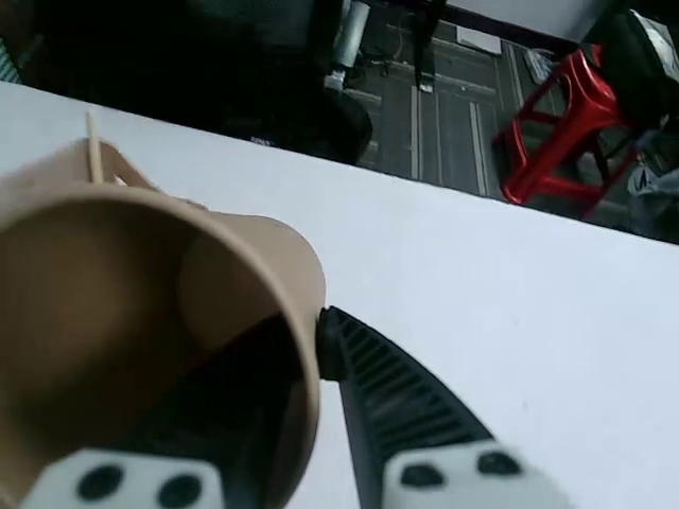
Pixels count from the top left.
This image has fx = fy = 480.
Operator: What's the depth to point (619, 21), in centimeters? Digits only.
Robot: 146.3
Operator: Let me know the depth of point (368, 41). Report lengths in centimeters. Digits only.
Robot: 192.8
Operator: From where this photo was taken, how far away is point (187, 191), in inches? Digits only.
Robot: 18.3
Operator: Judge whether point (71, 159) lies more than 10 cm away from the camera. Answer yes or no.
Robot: Yes
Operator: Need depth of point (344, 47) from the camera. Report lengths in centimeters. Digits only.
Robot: 82.3
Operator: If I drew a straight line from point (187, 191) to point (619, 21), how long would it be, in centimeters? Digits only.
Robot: 154.5
